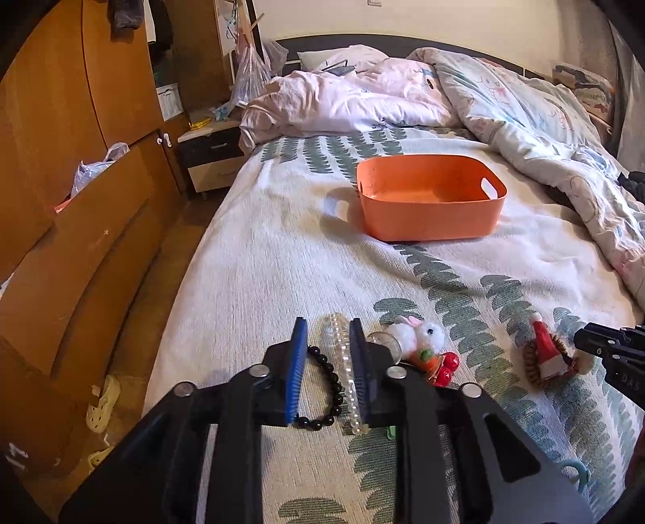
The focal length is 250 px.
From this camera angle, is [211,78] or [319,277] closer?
[319,277]

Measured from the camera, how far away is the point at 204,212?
4.214ft

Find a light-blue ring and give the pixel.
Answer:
(577,472)

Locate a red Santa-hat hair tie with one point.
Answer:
(544, 355)

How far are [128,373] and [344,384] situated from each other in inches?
34.05

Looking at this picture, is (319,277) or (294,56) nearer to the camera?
(319,277)

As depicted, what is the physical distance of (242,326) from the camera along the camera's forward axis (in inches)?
9.15

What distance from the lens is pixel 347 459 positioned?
141 millimetres

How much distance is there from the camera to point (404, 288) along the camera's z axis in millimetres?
258

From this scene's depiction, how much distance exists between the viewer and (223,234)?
0.363 meters

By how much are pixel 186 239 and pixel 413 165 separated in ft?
3.706

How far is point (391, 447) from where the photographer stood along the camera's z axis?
5.76 inches

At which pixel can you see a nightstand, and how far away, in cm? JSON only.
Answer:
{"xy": [210, 157], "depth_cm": 117.8}

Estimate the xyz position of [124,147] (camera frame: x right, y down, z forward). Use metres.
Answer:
(-0.776, -0.449, 0.658)

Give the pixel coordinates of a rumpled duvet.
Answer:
(544, 133)

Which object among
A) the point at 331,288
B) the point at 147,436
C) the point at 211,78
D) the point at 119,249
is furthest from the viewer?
the point at 211,78

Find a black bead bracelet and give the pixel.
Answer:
[329,387]

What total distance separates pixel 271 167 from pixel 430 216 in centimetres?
39.4

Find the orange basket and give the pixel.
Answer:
(431, 198)

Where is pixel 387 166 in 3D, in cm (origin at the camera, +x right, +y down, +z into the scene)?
(9.9, -15.1, 36.1)

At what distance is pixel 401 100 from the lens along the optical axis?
0.644 metres

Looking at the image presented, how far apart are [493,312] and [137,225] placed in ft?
3.470

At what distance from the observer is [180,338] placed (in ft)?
0.779
